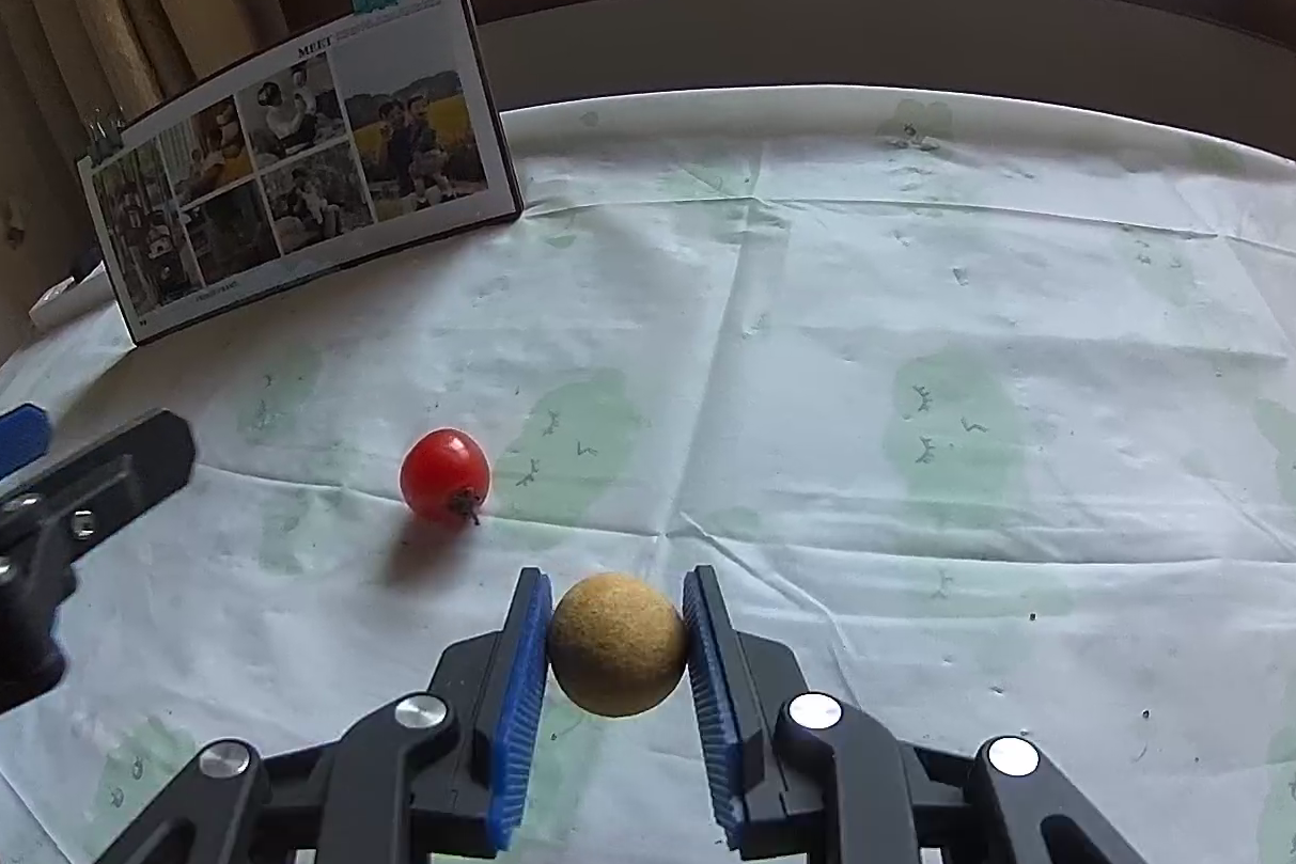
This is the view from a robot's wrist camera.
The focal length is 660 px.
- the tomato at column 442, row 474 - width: 0.029 m.
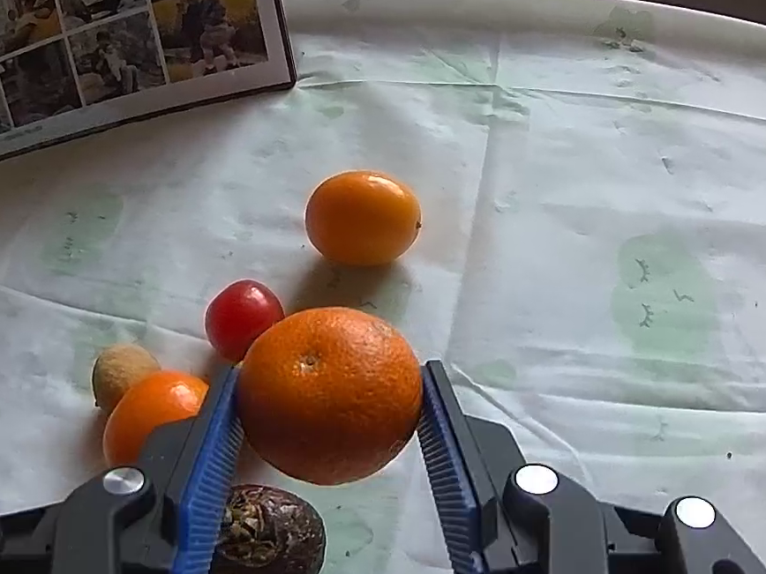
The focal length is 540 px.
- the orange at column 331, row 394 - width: 0.037 m.
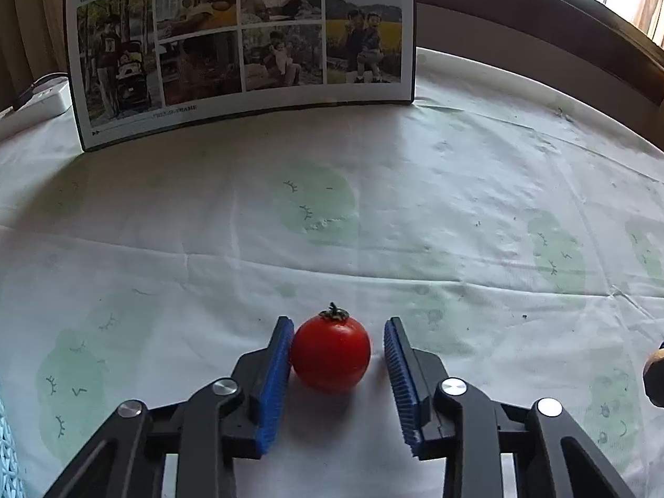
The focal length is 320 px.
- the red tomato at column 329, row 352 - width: 0.028 m.
